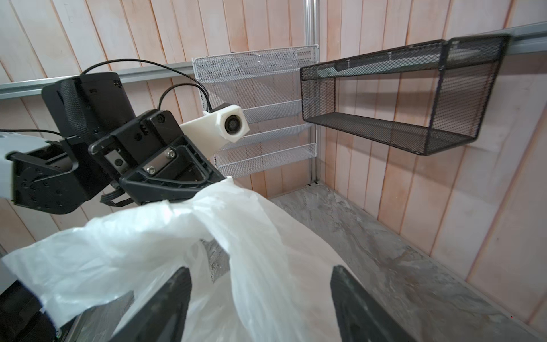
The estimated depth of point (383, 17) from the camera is 41.8 cm.
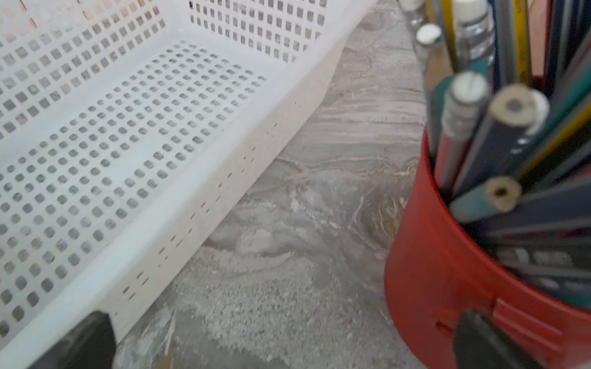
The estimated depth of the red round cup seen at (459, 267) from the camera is 12.8 cm.
